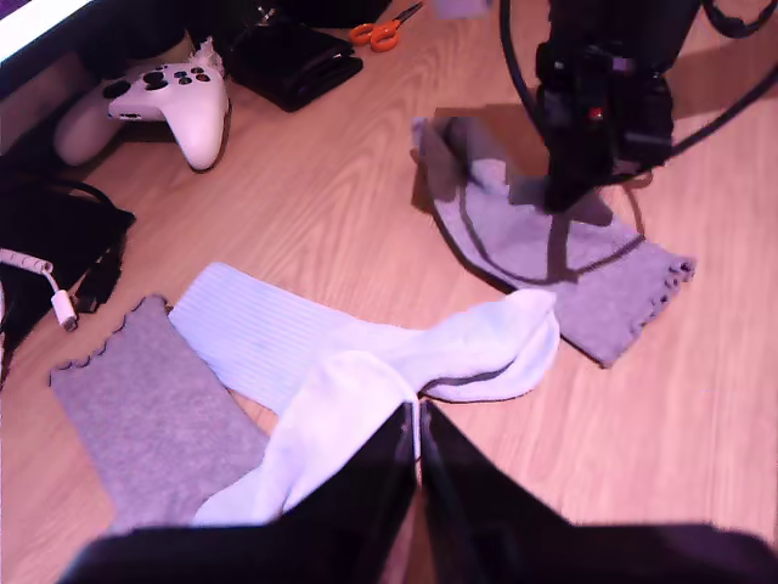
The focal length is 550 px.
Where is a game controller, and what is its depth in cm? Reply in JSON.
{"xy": [179, 94], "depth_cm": 45.1}
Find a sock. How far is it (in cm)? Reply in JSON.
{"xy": [165, 434], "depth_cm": 30.9}
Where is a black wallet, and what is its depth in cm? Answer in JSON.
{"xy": [287, 61], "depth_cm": 49.4}
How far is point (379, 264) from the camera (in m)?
0.363
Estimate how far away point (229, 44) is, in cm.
53.2
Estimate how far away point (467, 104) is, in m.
0.457
